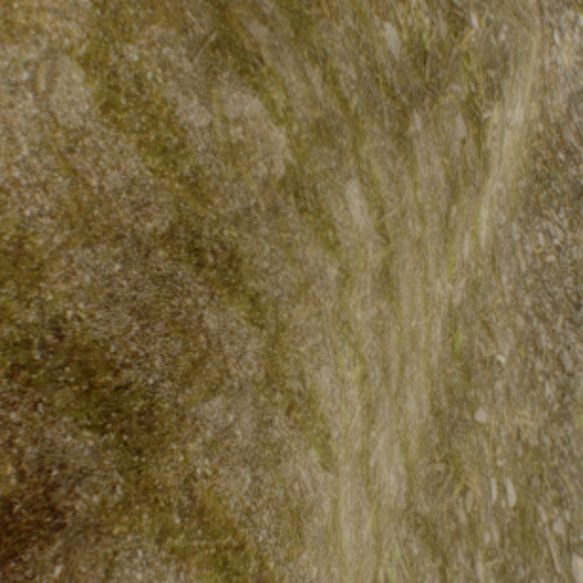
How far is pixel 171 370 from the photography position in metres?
9.59

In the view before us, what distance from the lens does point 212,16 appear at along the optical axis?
13.4 meters

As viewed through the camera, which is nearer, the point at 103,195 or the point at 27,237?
the point at 27,237

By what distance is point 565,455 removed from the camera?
1072 inches

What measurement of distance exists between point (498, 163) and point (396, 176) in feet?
36.5

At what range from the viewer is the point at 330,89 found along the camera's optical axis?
15941mm

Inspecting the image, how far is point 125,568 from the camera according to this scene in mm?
7804

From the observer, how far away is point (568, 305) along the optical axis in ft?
108

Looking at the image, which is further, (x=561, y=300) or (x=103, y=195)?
(x=561, y=300)

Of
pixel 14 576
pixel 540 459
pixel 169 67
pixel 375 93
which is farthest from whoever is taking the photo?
pixel 540 459

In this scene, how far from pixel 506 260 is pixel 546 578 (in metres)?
14.3

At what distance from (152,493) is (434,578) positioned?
1200 cm

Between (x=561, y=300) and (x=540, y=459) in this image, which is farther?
(x=561, y=300)

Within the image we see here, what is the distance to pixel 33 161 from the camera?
31.5ft

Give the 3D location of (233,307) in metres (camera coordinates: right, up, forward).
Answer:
(-0.98, -0.33, 10.92)

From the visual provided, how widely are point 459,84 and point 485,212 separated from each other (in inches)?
220

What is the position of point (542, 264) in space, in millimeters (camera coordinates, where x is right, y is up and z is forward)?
(13901, 1431, 32532)

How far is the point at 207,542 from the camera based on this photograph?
344 inches

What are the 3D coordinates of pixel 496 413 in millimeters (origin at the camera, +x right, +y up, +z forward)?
(8478, -5050, 23861)

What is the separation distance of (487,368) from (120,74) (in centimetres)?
1852

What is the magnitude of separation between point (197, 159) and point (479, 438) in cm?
1591

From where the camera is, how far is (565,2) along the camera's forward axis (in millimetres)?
50827

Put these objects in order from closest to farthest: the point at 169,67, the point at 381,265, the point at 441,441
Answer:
the point at 169,67, the point at 381,265, the point at 441,441
